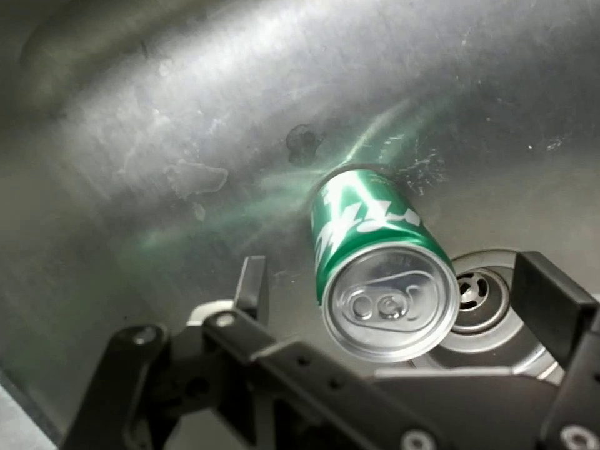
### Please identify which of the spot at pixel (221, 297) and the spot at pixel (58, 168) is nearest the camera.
The spot at pixel (58, 168).

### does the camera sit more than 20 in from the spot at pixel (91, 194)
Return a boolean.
False

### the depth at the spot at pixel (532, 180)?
About 10.5 in from the camera.

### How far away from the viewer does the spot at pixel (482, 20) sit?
Looks like 9.2 in.

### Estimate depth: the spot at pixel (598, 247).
11.1 in.

